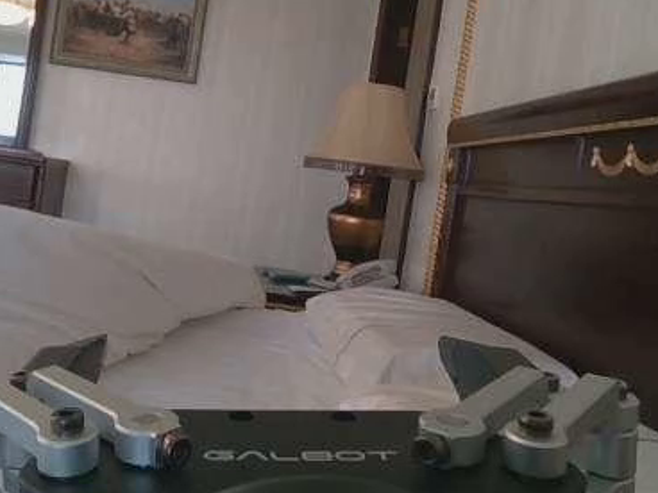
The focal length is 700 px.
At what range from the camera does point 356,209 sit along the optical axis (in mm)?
2530

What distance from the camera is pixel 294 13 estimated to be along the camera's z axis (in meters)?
3.745

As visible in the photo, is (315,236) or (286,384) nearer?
(286,384)

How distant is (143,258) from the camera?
1208 millimetres

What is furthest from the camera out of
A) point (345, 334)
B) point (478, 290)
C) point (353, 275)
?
point (353, 275)

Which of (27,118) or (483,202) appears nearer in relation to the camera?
(483,202)

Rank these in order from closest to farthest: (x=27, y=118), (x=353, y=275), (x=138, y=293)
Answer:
1. (x=138, y=293)
2. (x=353, y=275)
3. (x=27, y=118)

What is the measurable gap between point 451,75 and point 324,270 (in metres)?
1.739

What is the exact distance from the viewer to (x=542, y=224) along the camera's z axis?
5.075 ft

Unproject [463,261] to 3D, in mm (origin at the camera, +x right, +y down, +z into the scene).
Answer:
(362, 39, 1976)

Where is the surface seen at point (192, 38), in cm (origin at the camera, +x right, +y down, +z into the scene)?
(-73.9, -112.9, 366.5)

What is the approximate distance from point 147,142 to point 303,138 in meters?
0.850

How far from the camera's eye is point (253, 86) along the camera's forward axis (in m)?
3.752

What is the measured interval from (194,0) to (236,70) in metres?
0.443

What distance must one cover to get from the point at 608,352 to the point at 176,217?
2.838 metres

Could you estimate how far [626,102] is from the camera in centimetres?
125.6

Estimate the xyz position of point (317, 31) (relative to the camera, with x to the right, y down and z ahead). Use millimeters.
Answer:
(-64, -1180, 3775)

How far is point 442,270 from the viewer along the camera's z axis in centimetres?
210.4

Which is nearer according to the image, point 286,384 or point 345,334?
point 286,384

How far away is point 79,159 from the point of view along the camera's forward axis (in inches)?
143.62

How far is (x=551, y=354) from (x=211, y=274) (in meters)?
0.720

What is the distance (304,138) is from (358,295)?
2184 millimetres

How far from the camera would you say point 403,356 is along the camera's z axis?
1.240 m
